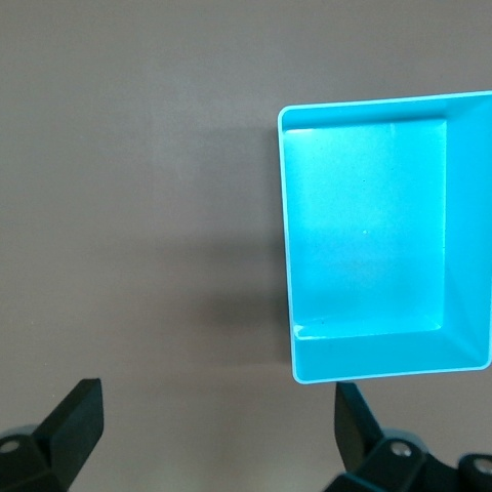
if the hand moves 500 mm straight ahead, does it still fall short of the box at (475, 236)

No.

How big is the sideways gap from the hand to the box at (475, 236), and which way? Use a full sentence.

For the fingers to line up with the box at (475, 236), the hand should shift 290 mm right.

The box at (475, 236) relative to the end effector axis, up/down, as seen from the wrist camera? Use a full sentence.

In the end effector frame, the vertical misalignment between the approach axis and the box at (475, 236) is 37 mm up.

